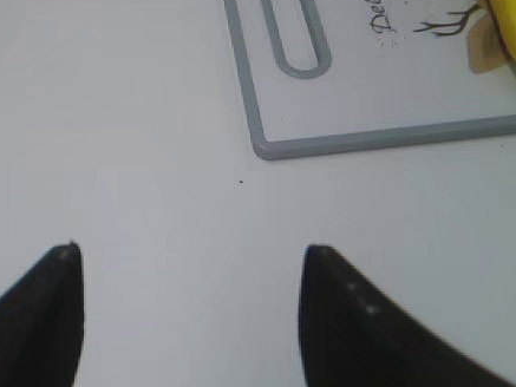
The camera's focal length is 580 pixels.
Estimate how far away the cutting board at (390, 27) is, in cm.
43.1
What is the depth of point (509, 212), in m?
0.359
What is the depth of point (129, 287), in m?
0.346
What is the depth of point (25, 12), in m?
0.478
